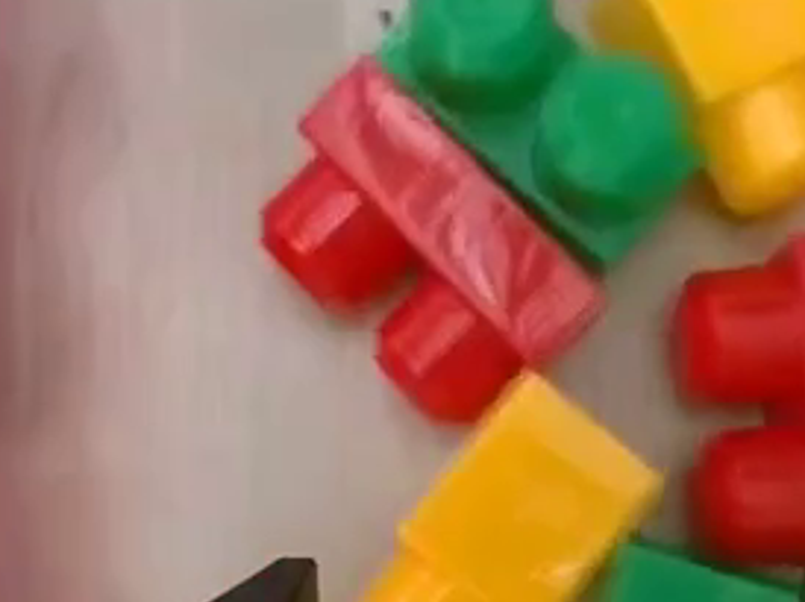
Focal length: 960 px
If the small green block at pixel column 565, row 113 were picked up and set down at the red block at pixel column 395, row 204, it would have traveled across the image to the left.
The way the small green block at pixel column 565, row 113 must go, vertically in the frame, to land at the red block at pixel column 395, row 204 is down.
